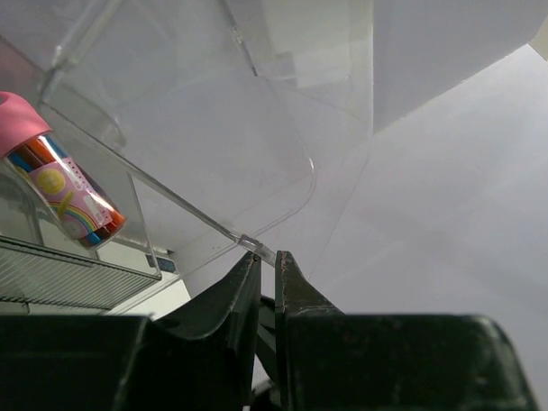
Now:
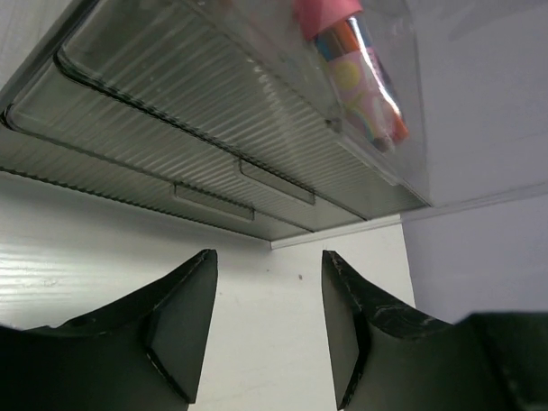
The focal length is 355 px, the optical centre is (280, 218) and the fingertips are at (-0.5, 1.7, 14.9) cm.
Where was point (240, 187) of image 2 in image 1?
out of view
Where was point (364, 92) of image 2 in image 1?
[74, 192]
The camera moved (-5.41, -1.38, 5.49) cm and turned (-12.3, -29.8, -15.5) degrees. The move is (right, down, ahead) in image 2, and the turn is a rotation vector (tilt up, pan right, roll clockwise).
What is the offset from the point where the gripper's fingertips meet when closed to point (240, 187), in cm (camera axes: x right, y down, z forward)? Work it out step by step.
In image 1: out of view, so can't triangulate
Estimated depth ≈ 21.5 cm
Right of the camera = (x - centre x) * depth / focal length = (240 - 280) * 21.5 / 355 = -2.4 cm
Down from the camera = (y - centre y) * depth / focal length = (187 - 218) * 21.5 / 355 = -1.9 cm
From the fingertips = (right, down, depth) - fingertips = (-2.4, -1.9, 21.5) - (-0.5, 1.7, 14.9) = (-1.9, -3.6, 6.6) cm
If I closed now, would that point be between the fingertips? no
